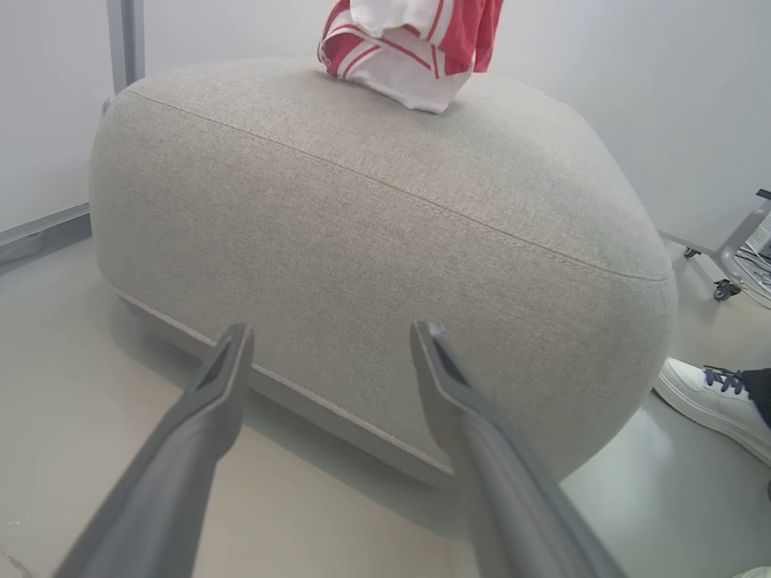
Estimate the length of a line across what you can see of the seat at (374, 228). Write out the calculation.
True size ≈ 51.4 cm
Edge pixels: (121, 91), (654, 381)
Apparent size = √((654 - 121)² + (381 - 91)²) = 607 px
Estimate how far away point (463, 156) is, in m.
0.308
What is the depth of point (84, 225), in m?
0.717
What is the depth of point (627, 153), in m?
1.133
